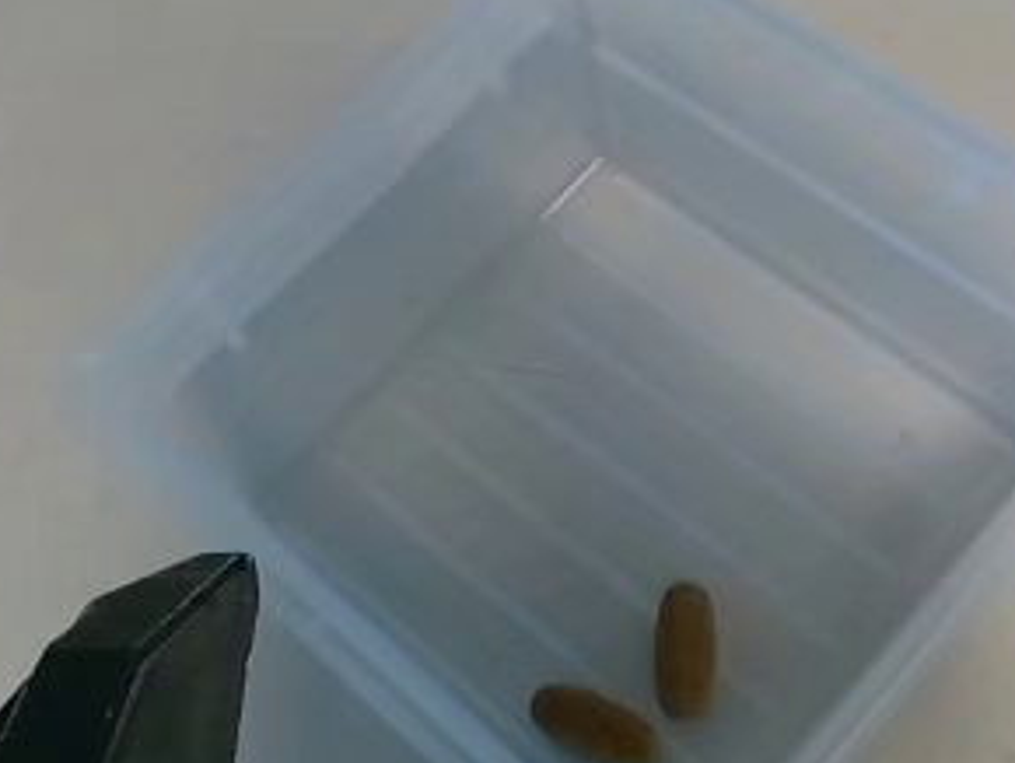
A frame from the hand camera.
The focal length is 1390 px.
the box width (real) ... 11.1 cm
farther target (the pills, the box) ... the box
